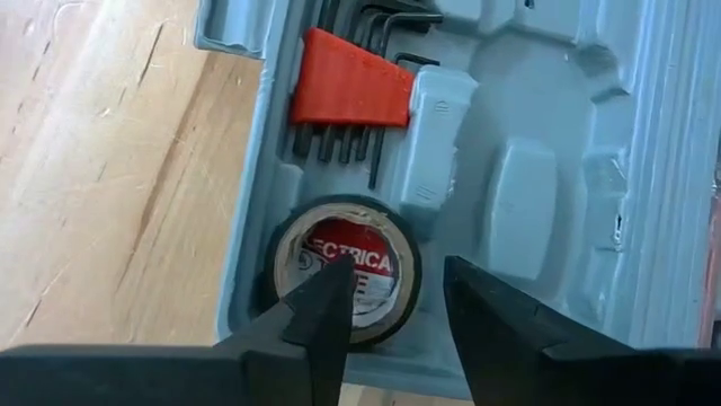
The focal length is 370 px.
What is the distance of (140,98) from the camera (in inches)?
4.66

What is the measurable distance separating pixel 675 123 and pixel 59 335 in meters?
0.205

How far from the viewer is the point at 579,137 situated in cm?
12.8

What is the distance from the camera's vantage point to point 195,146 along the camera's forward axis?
0.120m

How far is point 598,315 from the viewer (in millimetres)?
116

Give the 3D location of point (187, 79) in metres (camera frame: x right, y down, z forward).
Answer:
(-0.058, -0.042, 0.120)

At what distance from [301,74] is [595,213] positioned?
0.106 m

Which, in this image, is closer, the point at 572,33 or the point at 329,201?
the point at 329,201

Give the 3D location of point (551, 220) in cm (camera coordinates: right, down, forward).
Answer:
(6.1, 0.5, 11.7)

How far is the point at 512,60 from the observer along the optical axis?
0.412ft

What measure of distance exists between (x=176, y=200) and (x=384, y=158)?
69 millimetres

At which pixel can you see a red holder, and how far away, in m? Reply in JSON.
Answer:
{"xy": [352, 81], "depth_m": 0.106}

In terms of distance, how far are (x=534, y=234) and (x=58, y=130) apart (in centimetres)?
15.6

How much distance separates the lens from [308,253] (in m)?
0.102

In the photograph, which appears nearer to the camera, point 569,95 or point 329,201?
point 329,201

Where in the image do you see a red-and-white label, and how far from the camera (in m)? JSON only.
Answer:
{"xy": [358, 240], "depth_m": 0.103}

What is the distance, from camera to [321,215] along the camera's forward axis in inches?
3.86

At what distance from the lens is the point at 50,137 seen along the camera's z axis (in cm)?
11.5
